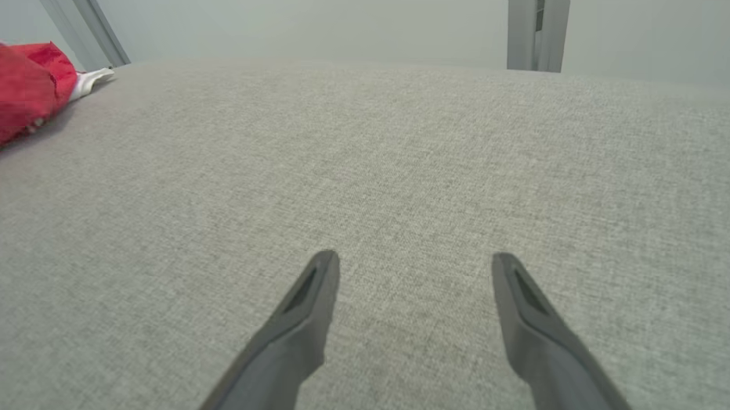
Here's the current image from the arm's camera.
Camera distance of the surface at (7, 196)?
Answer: 26.2 cm
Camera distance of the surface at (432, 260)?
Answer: 13.7 cm
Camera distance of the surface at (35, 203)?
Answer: 24.4 cm
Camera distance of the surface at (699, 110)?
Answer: 18.6 cm
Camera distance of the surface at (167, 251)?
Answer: 17.6 cm
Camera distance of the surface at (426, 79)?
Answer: 27.7 cm
